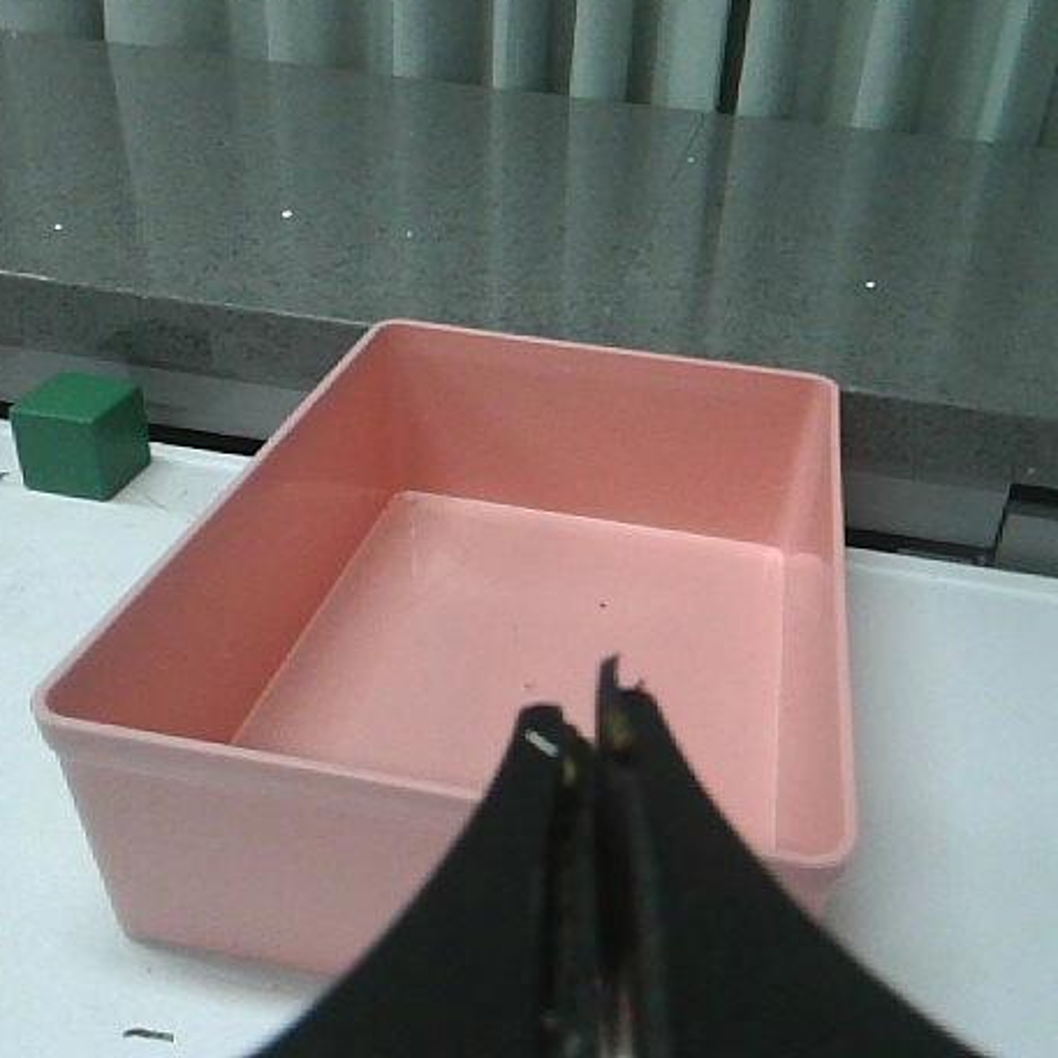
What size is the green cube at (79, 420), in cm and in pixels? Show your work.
Real span ≈ 6.6 cm
Opposite edges: (79, 376), (79, 496)
Apparent span = 496 − 376 = 120 px
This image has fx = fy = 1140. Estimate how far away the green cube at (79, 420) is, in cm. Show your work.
Distance = focal length × real span / apparent span = 1140 × 6.6 / 120 = 62.7 cm
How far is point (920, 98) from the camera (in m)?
1.118
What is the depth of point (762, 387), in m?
0.569
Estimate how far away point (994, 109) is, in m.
1.088
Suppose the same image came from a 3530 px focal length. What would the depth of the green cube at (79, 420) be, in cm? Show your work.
Distance = focal length × real span / apparent span = 3530 × 6.6 / 120 = 194.2 cm
